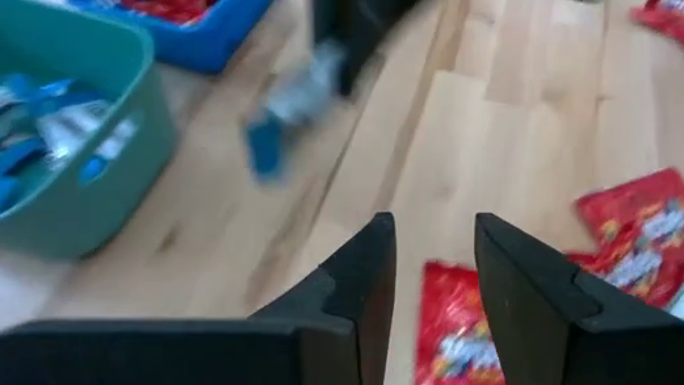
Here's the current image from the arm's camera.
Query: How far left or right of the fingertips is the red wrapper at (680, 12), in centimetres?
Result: From here, 25.0 centimetres to the right.
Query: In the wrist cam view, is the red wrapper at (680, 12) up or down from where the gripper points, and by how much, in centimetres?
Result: Looks like 4.8 centimetres up.
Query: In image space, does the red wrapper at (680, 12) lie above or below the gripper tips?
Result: In the photo, the red wrapper at (680, 12) is above the gripper tips.
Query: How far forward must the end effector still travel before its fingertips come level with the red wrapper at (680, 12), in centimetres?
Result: 31.5 centimetres in the pointing direction.
